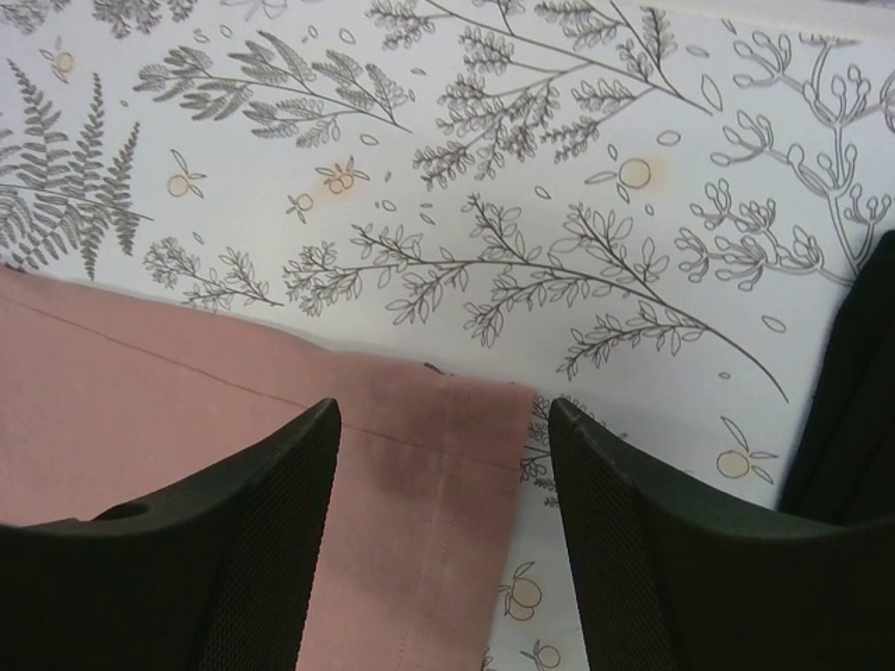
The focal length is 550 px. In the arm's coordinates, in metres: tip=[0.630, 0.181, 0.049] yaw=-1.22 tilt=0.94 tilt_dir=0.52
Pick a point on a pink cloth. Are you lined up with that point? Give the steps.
Pink cloth: pixel (129, 394)
Where the gripper would land if lowered straight down: (463, 405)
Offset right in the image ≈ -0.128 m
Offset up in the image ≈ 0.002 m
Image right, in the arm's axes = (cos(yaw), sin(yaw)) = (cos(-1.22), sin(-1.22)) = (0.344, -0.939)
Image up, in the arm's axes = (-sin(yaw), cos(yaw)) = (0.939, 0.344)
Move = offset right × image right + offset up × image up = -0.128 × (0.344, -0.939) + 0.002 × (0.939, 0.344) = (-0.042, 0.121) m
Goal = tip + move = (0.630, 0.181) + (-0.042, 0.121) = (0.588, 0.302) m
Distance to move = √((-0.042)² + 0.121²) = 0.128 m
Lined up (within 0.02 m)? 0.128 ≥ 0.02, so no
